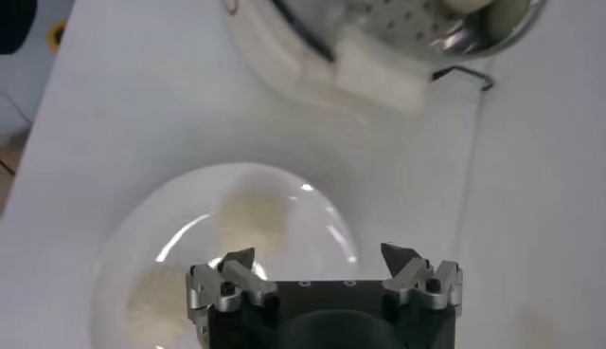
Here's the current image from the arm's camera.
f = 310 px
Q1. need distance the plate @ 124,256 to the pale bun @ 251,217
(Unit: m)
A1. About 0.147 m.

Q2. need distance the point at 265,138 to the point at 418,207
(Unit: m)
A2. About 0.275 m.

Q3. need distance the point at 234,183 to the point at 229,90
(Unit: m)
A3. About 0.117 m.

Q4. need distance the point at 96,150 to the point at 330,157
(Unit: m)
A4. About 0.286 m.

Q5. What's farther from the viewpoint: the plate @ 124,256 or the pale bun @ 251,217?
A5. The pale bun, I'd say.

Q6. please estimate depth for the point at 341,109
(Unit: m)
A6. Estimated at 0.452 m.

